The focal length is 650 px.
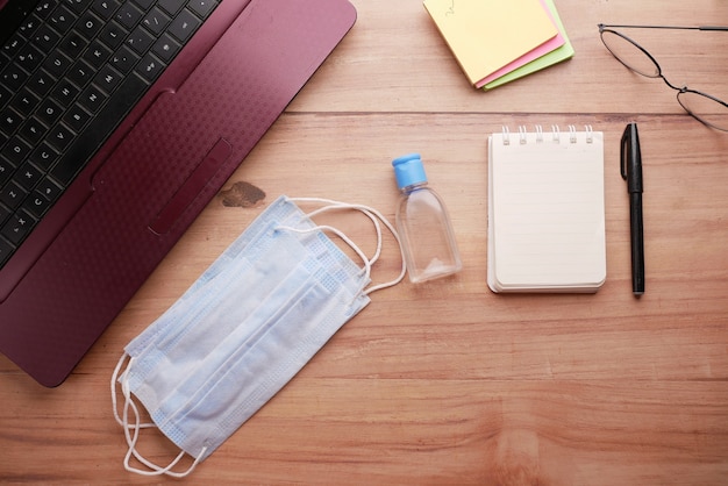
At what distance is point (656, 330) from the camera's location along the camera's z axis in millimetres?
754

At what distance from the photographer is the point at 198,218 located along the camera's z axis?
77cm

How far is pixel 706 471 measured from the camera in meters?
0.74

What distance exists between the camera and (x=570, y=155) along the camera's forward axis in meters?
0.76

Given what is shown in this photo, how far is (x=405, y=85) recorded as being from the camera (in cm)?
78

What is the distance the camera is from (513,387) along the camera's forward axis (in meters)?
0.75

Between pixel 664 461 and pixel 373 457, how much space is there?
13.0 inches

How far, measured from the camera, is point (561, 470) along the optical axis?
0.74 m

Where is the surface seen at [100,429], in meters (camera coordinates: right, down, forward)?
(-0.31, 0.22, 0.76)

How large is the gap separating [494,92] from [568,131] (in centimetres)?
10

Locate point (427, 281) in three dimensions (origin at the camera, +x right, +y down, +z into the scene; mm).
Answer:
(74, 46, 764)

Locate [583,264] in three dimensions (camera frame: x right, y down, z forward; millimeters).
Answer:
(252, 25, 749)

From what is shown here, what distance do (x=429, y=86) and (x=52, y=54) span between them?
412 mm

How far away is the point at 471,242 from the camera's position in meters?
0.77

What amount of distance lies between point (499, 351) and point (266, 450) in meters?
0.29

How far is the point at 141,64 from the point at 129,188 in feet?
0.43

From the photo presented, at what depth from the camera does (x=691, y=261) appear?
0.76 m

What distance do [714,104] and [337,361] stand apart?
537mm
